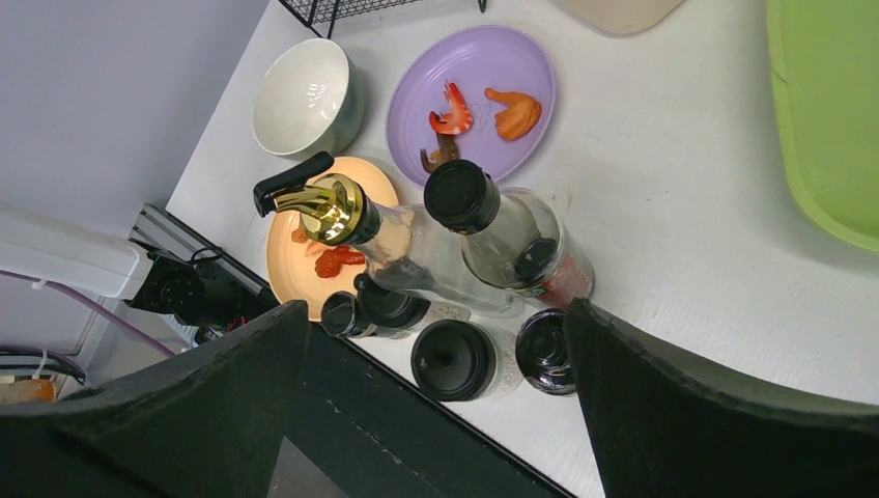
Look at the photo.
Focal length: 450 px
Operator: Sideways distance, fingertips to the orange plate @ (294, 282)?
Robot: 179 mm left
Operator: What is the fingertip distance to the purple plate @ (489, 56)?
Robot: 426 mm
